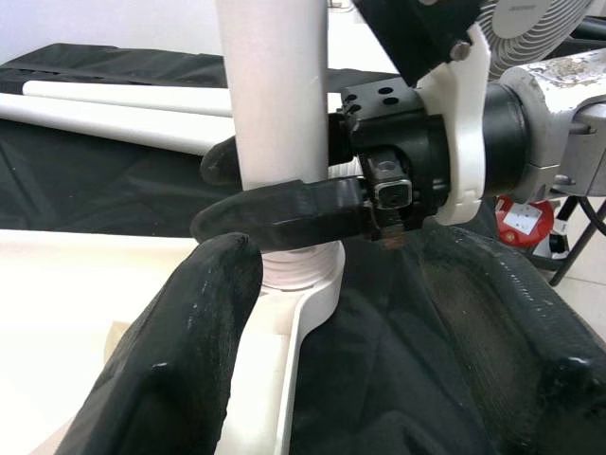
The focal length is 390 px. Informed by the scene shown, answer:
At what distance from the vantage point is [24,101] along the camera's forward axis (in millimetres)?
313

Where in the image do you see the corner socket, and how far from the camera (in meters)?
(304, 275), 0.177 meters

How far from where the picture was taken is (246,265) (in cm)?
9.1

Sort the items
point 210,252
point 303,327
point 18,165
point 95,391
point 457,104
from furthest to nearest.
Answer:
point 18,165, point 303,327, point 457,104, point 210,252, point 95,391

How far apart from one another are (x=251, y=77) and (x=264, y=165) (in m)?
0.031

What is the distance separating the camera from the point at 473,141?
0.425ft

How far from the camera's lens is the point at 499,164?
143mm

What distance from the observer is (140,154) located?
0.297m

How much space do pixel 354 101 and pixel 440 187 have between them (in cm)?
4.7

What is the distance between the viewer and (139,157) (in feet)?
0.963

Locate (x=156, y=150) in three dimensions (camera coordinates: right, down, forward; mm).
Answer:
(-117, -61, 300)

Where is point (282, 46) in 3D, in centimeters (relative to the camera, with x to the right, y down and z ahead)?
(-0.7, -5.8, 12.3)

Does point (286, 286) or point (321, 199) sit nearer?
point (321, 199)

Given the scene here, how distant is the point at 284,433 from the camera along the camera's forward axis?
13.6cm

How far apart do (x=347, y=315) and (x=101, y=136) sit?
238mm

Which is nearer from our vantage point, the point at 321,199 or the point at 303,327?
the point at 321,199

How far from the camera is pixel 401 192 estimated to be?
0.126 m

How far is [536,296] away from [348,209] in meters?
0.074
